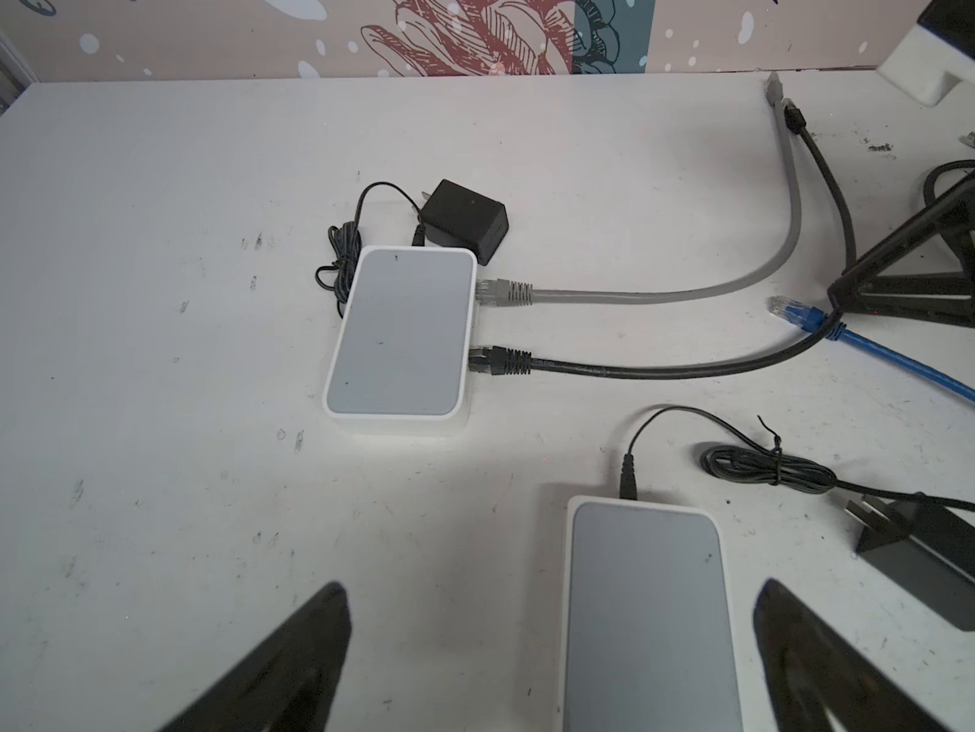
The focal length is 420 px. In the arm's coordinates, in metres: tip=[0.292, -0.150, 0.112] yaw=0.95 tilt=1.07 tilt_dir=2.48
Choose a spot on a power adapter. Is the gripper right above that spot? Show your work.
Power adapter: at (462, 220)
Where the gripper would land: (529, 633)
Gap right in the image ~ -0.048 m
Gap up in the image ~ 0.214 m
Image right, in the arm's axes = (cos(yaw), sin(yaw)) = (cos(0.95), sin(0.95)) = (0.582, 0.813)
Image up, in the arm's axes = (-sin(yaw), cos(yaw)) = (-0.813, 0.582)
Move = gap right * image right + gap up * image up = -0.048 * (0.582, 0.813) + 0.214 * (-0.813, 0.582) = (-0.202, 0.086) m
New position = tip + move = (0.292, -0.150) + (-0.202, 0.086) = (0.090, -0.064) m
Distance to move = sqrt((-0.202)**2 + 0.086**2) = 0.220 m
Lined up (within 0.02 m)? 0.220 >= 0.02, so no
